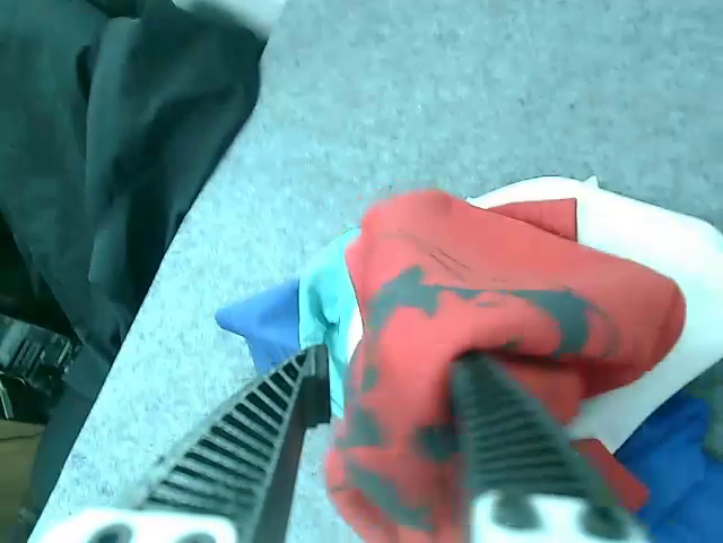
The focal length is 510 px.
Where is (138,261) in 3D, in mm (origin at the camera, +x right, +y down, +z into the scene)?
(-211, -10, 489)

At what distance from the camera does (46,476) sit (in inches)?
29.65

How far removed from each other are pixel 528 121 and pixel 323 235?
0.18 meters

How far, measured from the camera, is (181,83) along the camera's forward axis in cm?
48.0

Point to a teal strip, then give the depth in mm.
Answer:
[322,300], 333 mm

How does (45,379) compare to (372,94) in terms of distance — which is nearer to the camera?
(372,94)

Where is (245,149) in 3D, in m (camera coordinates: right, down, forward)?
(-0.109, -0.117, 0.491)

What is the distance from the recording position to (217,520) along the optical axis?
0.07m

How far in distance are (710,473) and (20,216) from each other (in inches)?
27.99

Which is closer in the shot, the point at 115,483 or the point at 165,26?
the point at 115,483

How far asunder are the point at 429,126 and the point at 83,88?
13.58 inches

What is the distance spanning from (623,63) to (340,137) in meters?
0.23

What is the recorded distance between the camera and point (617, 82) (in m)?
0.37

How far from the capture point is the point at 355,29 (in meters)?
0.50

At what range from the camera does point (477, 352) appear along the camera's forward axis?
125 mm

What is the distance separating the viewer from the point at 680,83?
352 millimetres

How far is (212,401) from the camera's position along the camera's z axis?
15.71 inches

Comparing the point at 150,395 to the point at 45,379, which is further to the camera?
the point at 45,379
